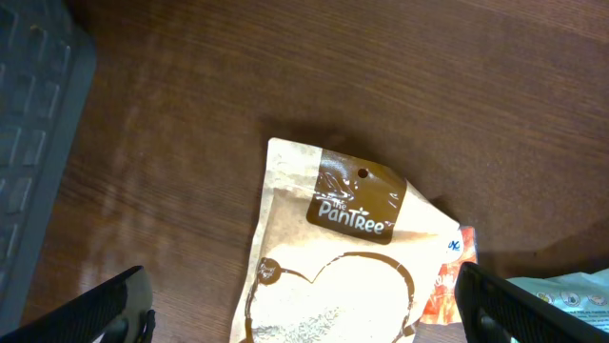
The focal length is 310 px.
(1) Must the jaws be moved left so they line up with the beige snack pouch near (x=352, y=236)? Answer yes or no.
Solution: No.
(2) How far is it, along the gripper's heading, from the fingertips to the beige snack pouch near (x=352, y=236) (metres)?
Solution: Approx. 0.127m.
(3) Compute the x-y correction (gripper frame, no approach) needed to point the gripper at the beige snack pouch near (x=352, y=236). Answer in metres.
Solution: Right by 0.038m and down by 0.082m.
